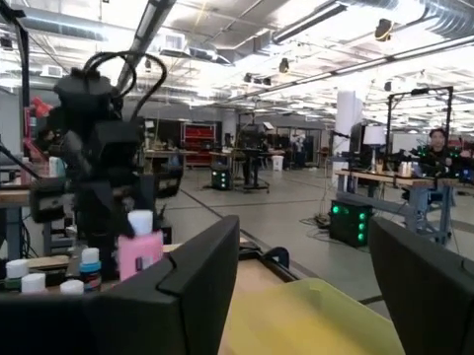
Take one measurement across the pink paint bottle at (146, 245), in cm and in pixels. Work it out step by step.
Physical span ≈ 4.9 cm
Endpoints: (118, 245), (162, 245)
Span in pixels = 162 − 118 = 44 px
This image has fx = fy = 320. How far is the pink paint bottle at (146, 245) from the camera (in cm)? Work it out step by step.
Distance from the camera = focal length × physical span ÷ span in pixels = 320 × 4.9 ÷ 44 = 35.6 cm
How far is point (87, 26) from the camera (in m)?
4.25
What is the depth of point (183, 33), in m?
5.23
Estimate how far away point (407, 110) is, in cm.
423.6
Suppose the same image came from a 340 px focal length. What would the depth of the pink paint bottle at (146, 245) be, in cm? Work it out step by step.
Distance from the camera = focal length × physical span ÷ span in pixels = 340 × 4.9 ÷ 44 = 37.9 cm
